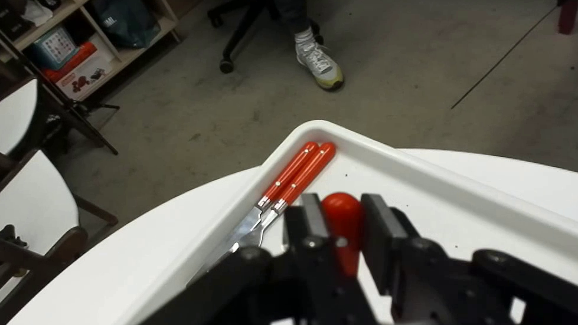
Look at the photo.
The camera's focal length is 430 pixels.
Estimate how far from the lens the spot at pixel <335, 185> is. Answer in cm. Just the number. 47
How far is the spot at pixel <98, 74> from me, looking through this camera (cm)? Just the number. 203
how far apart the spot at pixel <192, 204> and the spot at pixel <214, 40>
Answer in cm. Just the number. 189
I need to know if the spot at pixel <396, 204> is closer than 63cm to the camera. yes
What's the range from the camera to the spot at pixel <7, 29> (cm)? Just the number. 173
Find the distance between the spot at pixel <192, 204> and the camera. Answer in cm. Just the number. 52
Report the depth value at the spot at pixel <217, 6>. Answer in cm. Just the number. 221
